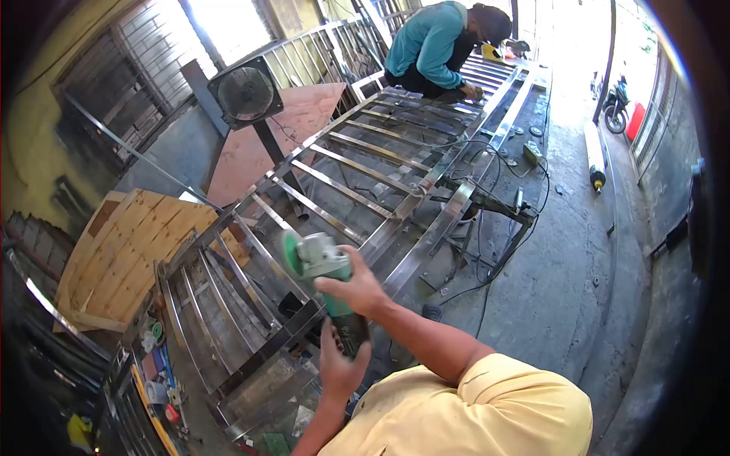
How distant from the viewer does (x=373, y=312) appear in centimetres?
37.1

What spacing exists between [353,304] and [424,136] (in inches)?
39.86

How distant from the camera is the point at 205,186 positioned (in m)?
1.728

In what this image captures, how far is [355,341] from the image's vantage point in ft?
1.281

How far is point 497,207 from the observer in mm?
836

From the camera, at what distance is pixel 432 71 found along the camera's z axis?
819mm

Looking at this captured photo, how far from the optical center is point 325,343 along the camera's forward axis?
1.209 ft

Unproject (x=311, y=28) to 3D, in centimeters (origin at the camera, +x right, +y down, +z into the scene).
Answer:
(-36.6, -175.1, 159.8)

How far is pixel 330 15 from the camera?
5.167ft

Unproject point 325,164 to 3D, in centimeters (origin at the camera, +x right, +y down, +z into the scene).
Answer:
(-20.8, -43.6, 185.4)

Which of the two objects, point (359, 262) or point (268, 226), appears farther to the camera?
point (268, 226)

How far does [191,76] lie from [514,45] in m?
2.983

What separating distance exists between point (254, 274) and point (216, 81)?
1.303m

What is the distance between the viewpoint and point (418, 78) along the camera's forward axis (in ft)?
3.220

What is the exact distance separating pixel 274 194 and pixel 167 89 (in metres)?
1.324

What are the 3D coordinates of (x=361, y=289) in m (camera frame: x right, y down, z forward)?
(0.016, 0.116, 0.369)

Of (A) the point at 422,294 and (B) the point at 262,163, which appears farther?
(B) the point at 262,163

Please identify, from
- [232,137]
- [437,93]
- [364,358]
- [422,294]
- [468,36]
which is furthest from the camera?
[232,137]

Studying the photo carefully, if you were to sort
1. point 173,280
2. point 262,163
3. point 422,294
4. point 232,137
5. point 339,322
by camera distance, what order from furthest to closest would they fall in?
point 262,163 > point 232,137 > point 422,294 > point 173,280 > point 339,322

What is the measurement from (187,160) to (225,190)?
43.6cm

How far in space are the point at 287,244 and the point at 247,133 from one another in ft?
5.170

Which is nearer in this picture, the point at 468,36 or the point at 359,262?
the point at 359,262

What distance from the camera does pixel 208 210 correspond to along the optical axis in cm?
149.9
